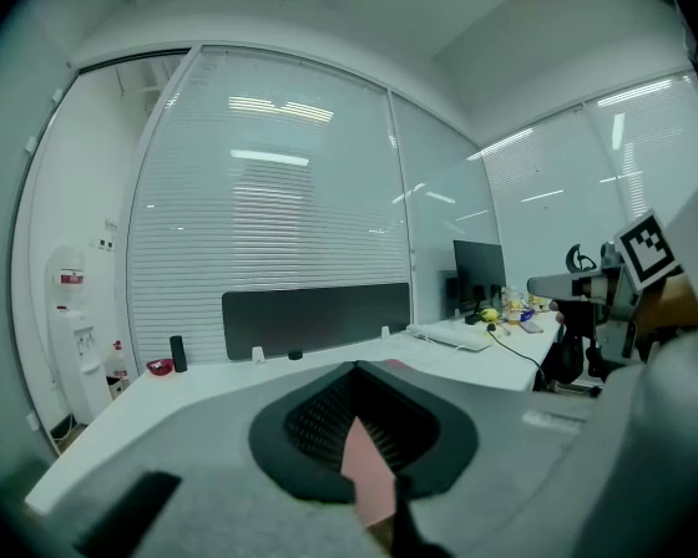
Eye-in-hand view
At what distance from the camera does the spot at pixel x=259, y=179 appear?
Maybe 65.0 centimeters.

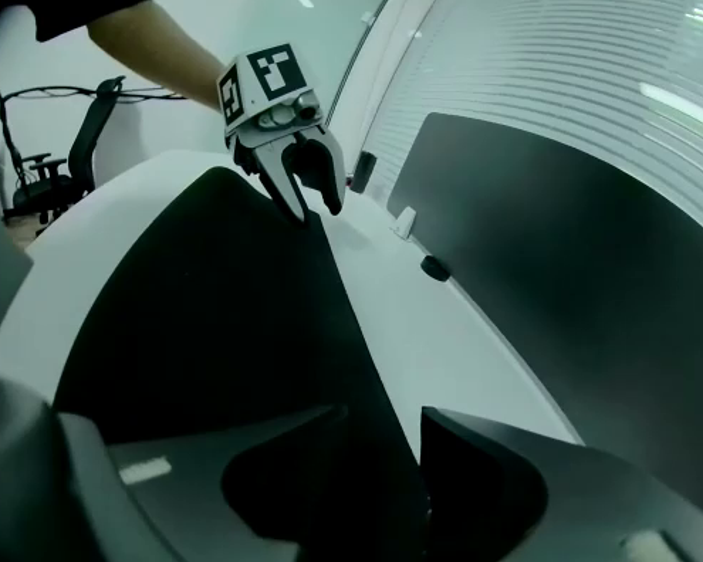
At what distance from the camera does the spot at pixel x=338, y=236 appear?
Maybe 33.9 centimeters.

